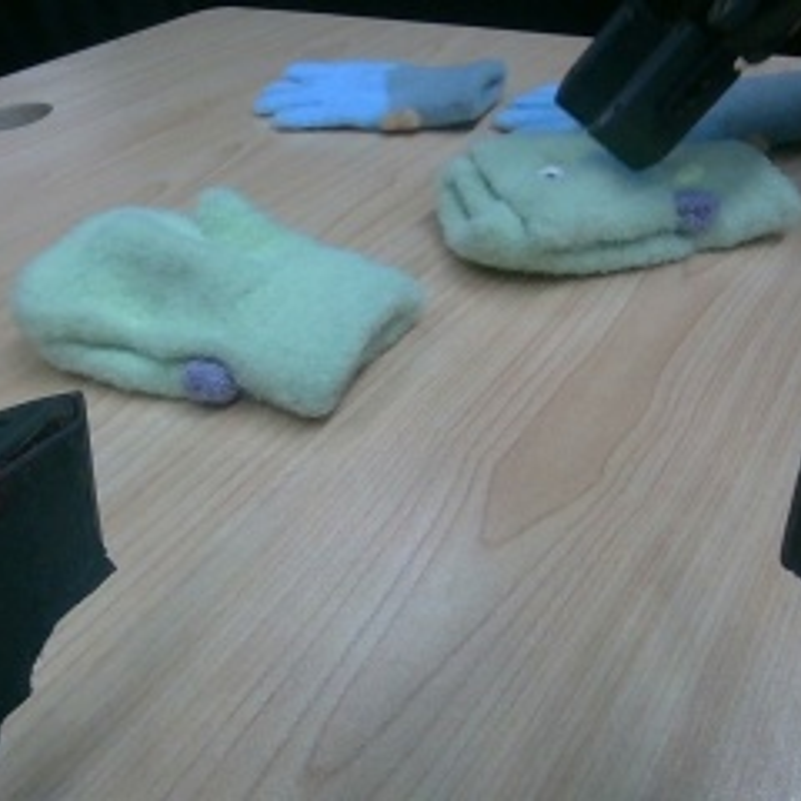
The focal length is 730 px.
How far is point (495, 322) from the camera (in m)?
0.22
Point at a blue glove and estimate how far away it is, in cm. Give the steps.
Location: (375, 95)
Opposite edges: (261, 95), (498, 95)
Apparent size = 498 - 261 = 237 px
Real size ~ 12.7 cm
Depth = focal length * real size / apparent size = 730 * 12.7 / 237 = 39.1 cm
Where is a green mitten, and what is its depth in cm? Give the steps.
Location: (205, 308)
Opposite edges: (33, 263), (404, 331)
Apparent size = sqrt((404 - 33)**2 + (331 - 263)**2) = 377 px
Real size ~ 11.2 cm
Depth = focal length * real size / apparent size = 730 * 11.2 / 377 = 21.7 cm
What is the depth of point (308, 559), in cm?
16.0
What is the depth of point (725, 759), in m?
0.12
